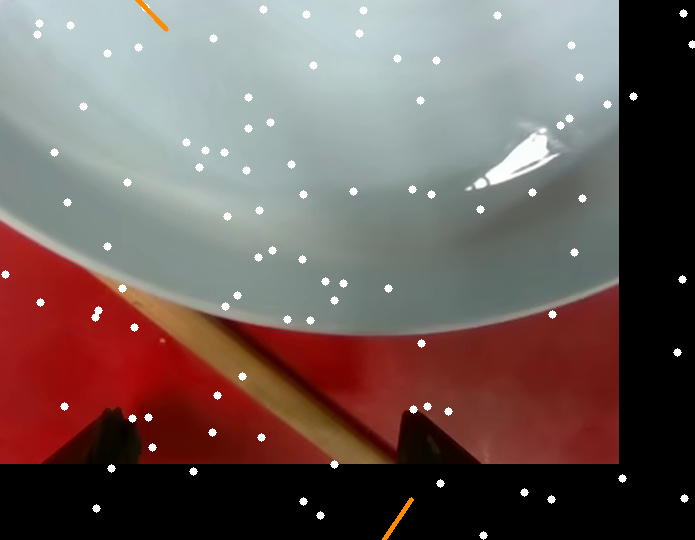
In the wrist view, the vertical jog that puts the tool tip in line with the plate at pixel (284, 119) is 53 mm up.
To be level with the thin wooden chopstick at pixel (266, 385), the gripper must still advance 12 mm.
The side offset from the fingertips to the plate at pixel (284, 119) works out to 4 mm right.
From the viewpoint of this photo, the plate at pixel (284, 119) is 90 mm away.
